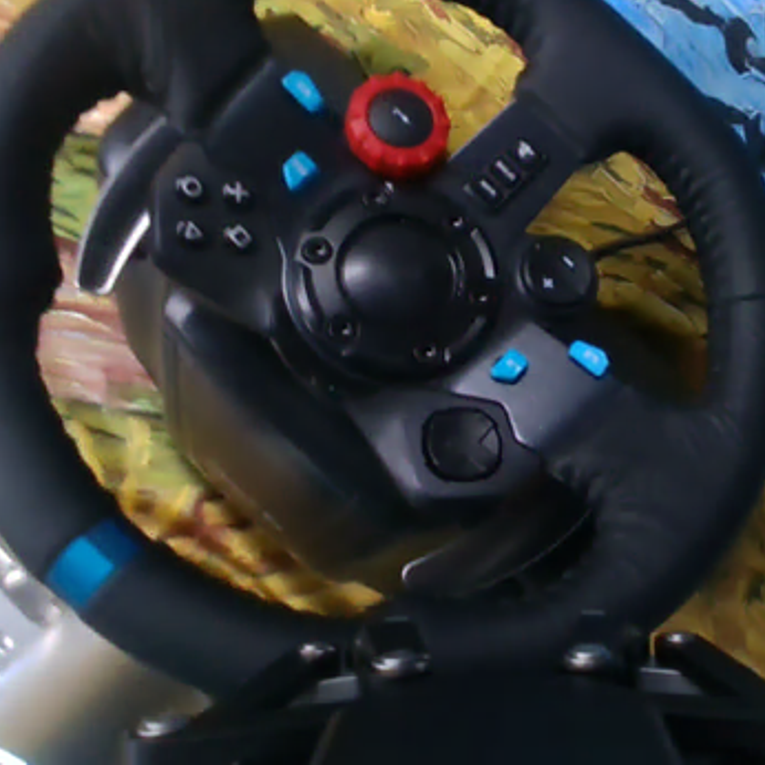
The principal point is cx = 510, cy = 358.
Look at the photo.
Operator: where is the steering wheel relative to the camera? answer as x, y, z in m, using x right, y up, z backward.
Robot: -0.112, 0.099, -0.307
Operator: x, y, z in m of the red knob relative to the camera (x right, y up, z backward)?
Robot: -0.036, 0.077, -0.327
